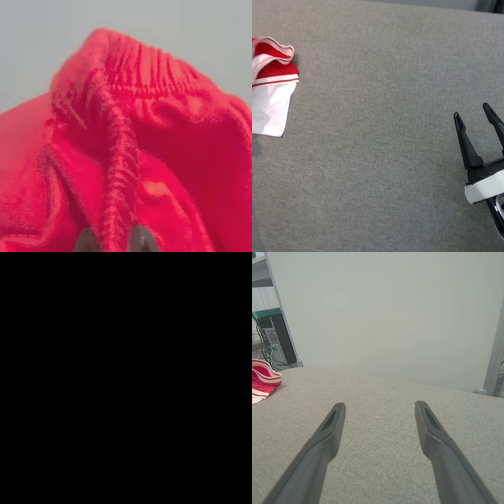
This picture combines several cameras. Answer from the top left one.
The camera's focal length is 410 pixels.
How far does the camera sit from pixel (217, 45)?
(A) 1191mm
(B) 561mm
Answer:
(B)
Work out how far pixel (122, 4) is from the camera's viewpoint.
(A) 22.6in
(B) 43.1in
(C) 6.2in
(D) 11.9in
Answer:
(A)
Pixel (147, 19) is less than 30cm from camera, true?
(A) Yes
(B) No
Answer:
(B)
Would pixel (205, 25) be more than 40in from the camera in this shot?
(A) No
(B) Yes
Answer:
(A)
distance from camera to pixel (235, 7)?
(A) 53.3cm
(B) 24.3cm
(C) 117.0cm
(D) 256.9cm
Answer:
(A)
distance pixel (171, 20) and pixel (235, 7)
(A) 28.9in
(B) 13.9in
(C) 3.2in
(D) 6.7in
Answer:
(C)
